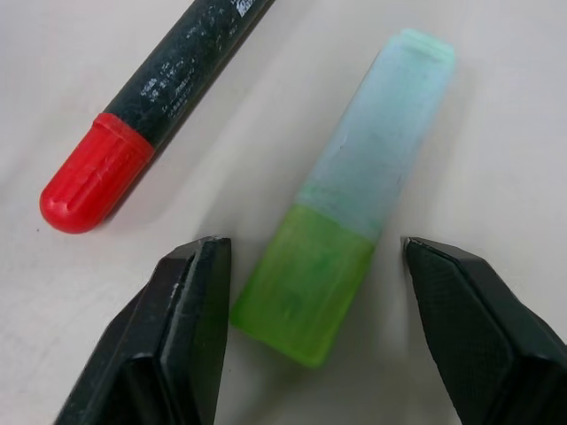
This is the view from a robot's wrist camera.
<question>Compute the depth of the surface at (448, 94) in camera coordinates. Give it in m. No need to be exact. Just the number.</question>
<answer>0.11</answer>
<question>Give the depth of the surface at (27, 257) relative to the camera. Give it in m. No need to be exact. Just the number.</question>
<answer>0.10</answer>
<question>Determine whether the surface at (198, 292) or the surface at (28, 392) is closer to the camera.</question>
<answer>surface at (198, 292)</answer>
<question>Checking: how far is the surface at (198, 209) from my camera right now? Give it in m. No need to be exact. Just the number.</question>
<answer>0.10</answer>
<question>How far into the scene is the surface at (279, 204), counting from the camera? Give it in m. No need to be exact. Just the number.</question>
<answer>0.10</answer>
